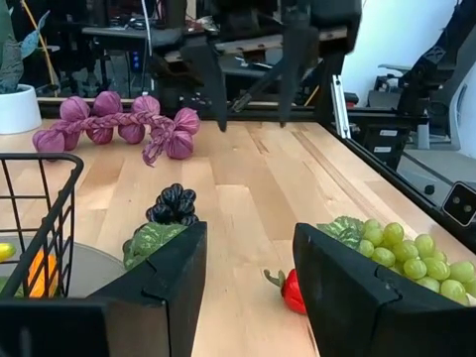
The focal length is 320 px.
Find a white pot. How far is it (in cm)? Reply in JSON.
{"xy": [7, 110], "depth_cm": 64.8}
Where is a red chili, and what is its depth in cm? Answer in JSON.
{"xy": [285, 283], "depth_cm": 29.6}
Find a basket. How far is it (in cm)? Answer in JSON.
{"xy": [29, 211], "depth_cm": 41.1}
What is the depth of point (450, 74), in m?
0.851
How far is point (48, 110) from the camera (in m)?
0.783
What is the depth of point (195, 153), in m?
0.619
